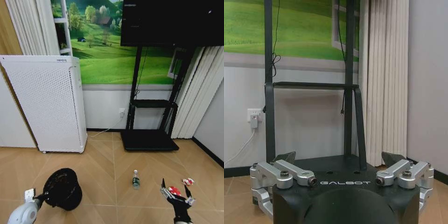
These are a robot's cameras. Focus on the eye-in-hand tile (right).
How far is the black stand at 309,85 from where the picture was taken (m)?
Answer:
Approximately 0.963 m.
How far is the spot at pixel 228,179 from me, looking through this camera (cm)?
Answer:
Approximately 108.8 cm.
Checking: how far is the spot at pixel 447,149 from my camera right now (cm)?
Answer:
Approximately 111.9 cm.
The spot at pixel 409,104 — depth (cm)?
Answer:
Approximately 138.7 cm.
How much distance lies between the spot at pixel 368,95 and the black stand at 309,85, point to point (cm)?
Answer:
Approximately 47.0 cm.
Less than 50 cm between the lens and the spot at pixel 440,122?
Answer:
No.
